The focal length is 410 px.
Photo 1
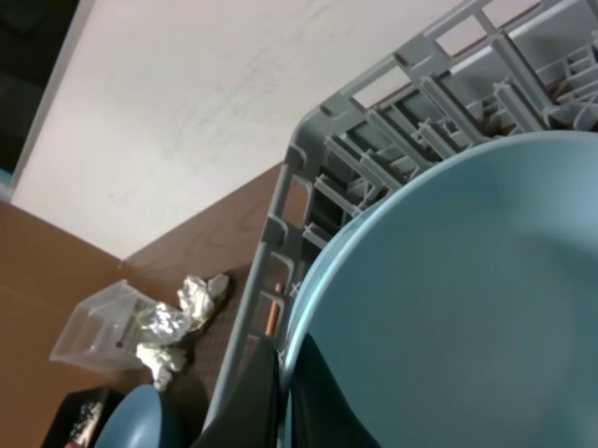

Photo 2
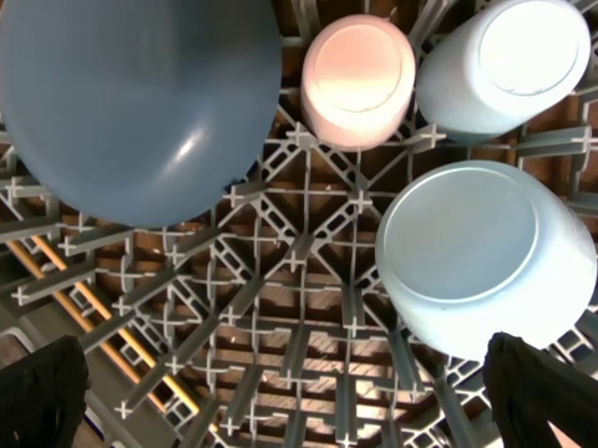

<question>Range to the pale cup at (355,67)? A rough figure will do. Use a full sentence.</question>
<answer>The camera sees the pale cup at (355,67) at a depth of 21 cm.</answer>
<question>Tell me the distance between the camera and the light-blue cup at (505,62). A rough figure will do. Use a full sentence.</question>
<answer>The camera sees the light-blue cup at (505,62) at a depth of 20 cm.</answer>
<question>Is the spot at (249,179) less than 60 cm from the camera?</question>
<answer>yes</answer>
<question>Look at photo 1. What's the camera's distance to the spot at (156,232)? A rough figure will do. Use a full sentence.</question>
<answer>The distance between the lens and the spot at (156,232) is 102 cm.</answer>
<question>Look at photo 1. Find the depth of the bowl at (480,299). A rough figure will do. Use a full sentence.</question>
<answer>The distance between the lens and the bowl at (480,299) is 13 cm.</answer>
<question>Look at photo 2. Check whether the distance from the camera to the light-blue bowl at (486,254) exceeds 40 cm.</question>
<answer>no</answer>
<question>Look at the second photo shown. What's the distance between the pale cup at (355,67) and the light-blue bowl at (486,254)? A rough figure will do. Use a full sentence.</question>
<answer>The distance from the pale cup at (355,67) to the light-blue bowl at (486,254) is 12 cm.</answer>
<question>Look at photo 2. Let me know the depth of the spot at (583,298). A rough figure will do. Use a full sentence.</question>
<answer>Measured from the camera, the spot at (583,298) is 21 cm away.</answer>
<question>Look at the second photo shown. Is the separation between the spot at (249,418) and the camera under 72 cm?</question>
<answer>yes</answer>
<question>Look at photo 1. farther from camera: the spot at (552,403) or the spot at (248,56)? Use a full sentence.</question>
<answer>Of the spot at (552,403) and the spot at (248,56), the camera is farther from the spot at (248,56).</answer>
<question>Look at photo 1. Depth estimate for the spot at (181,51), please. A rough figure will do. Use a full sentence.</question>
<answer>The distance between the lens and the spot at (181,51) is 55 cm.</answer>
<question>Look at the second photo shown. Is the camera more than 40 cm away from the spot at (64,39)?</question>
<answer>no</answer>
